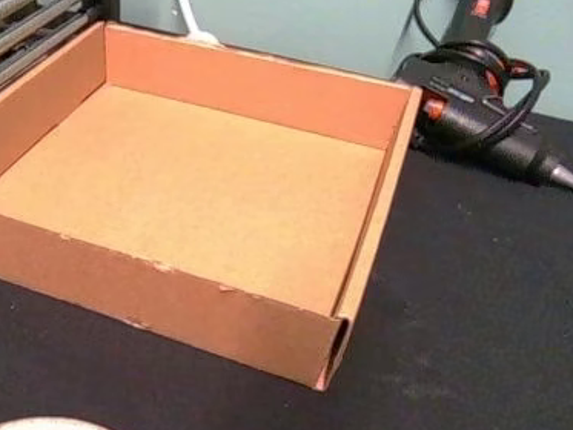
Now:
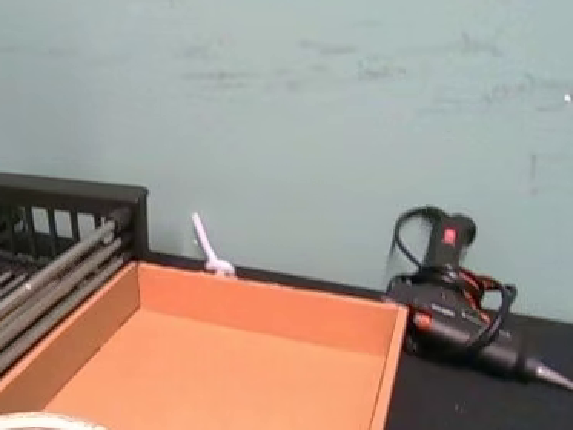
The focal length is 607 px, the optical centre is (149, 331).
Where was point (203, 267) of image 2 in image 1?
[183, 37]
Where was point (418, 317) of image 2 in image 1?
[431, 103]
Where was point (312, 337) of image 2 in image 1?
[305, 123]
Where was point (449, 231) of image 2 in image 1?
[482, 0]
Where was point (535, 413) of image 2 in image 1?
[545, 217]
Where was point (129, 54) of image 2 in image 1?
out of view
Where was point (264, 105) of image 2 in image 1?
out of view
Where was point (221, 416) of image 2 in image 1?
[197, 204]
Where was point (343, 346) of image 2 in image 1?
[339, 136]
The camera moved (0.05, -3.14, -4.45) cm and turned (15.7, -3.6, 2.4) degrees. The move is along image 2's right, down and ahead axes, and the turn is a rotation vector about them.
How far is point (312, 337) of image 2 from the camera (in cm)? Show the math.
Match in image 1: (305, 123)
Lens distortion: small
Corrected for the turn = (305, 123) rotated by (-15.7, 3.6, -2.4) degrees = (332, 288)
Parallax in y = 288 - 337 = -49 px
Pixels from centre = 288 - 331 = -43 px
Depth = (focal length * move down - pixels from centre * move ahead) / parallax = (607 * (-3.14) - (-43) * (-4.45)) / (-49) = (-1905.98 - 191.35) / (-49) = -2097.33 / (-49) = 42.8 cm
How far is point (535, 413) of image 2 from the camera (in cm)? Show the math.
Match in image 1: (545, 217)
Lens distortion: small
Corrected for the turn = (545, 217) rotated by (-15.7, 3.6, -2.4) degrees = (592, 366)
Parallax in x = 592 - 535 = 57 px
Pixels from centre = 592 - 149 = 443 px
Depth = (focal length * move right - pixels from centre * move ahead) / parallax = (607 * 0.05 - 443 * (-4.45)) / 57 = (30.35 - (-1971.35)) / 57 = 2001.7 / 57 = 35.1 cm
